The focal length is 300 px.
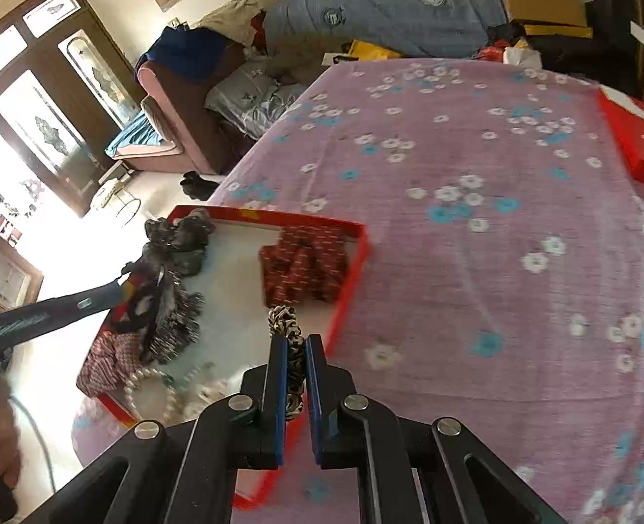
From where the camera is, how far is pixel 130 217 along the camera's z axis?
82.07 inches

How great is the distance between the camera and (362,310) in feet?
0.859

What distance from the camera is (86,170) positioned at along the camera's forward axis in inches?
98.40

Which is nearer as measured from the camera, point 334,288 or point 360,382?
point 360,382

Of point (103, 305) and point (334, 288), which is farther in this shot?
point (334, 288)

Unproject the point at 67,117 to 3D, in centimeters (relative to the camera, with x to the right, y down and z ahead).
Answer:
(-264.6, -156.6, 205.9)

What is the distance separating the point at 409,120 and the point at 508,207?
0.209 m

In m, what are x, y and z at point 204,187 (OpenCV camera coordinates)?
(-0.742, -0.481, 1.791)

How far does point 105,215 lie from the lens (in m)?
2.312

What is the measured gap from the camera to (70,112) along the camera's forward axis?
2070 mm

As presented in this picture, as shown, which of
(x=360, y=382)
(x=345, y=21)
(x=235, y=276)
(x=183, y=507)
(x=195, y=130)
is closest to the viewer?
(x=183, y=507)

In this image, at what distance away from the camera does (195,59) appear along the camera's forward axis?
1315 mm

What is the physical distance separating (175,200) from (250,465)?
2.206 m

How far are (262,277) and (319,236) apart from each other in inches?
2.99

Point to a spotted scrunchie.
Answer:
(284, 323)

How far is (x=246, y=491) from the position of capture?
0.187 metres

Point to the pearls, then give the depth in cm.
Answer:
(149, 387), 25.7 cm

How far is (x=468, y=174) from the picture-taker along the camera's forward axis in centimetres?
31.4

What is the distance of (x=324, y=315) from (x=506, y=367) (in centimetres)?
16.3
